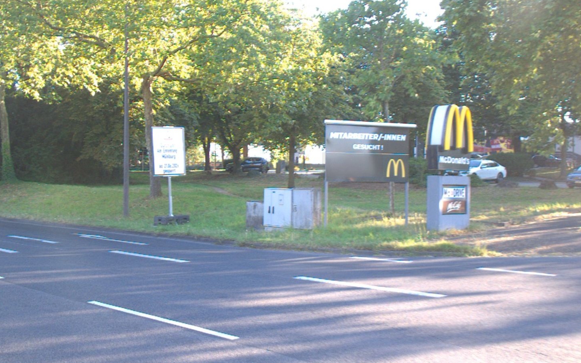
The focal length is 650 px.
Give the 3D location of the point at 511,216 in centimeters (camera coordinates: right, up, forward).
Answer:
(693, -103, 2072)

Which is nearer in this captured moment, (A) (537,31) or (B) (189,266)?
(B) (189,266)

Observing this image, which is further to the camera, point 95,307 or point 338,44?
point 338,44

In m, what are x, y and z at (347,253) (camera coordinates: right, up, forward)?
(1.34, -1.62, 15.51)

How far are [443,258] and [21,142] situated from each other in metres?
36.6

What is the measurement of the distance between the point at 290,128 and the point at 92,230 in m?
12.8

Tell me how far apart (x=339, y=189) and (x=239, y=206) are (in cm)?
1490

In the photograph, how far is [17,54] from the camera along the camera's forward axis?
32015mm

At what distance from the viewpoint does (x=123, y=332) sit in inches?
271

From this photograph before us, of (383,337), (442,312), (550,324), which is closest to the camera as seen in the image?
(383,337)

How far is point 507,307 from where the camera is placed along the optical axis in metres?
8.33

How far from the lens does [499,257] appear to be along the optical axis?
14.2m

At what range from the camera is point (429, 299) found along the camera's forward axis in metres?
9.03

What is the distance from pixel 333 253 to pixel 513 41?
15015 millimetres

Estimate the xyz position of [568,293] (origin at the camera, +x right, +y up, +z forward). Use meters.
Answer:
(3.94, -1.51, 9.39)

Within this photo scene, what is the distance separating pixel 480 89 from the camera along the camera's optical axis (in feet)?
185

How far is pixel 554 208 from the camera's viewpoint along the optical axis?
23863 mm

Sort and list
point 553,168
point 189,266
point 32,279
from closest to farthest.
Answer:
point 32,279 < point 189,266 < point 553,168

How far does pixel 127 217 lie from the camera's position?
25290 millimetres

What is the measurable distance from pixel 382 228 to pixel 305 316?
405 inches

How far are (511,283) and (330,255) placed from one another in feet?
17.6

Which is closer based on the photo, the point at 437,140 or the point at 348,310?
the point at 348,310

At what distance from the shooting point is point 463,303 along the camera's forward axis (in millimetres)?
8654
